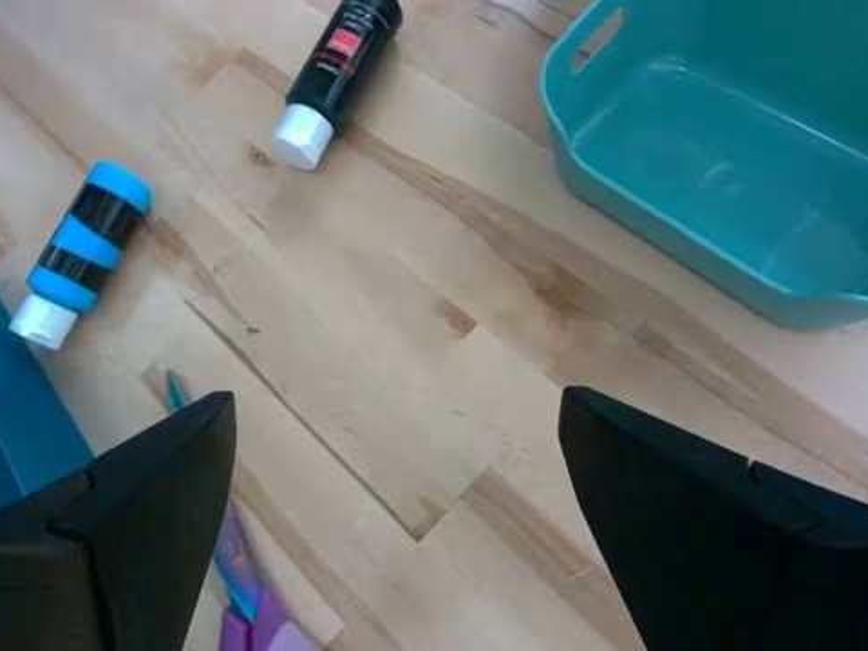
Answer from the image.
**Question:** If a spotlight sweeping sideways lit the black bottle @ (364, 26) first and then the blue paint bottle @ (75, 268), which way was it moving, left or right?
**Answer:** left

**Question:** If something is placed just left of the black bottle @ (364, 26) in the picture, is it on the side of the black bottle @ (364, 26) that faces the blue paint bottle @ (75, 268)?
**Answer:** yes

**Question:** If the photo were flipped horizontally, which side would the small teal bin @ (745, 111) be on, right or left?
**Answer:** left

